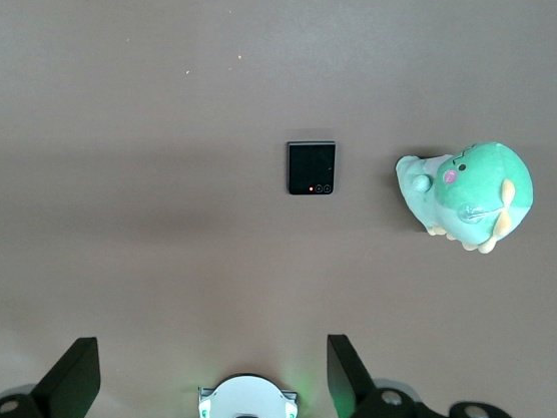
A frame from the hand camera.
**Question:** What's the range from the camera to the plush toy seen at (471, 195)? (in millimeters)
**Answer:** 447 millimeters.

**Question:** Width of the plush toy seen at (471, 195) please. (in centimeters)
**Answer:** 15.9 centimeters.

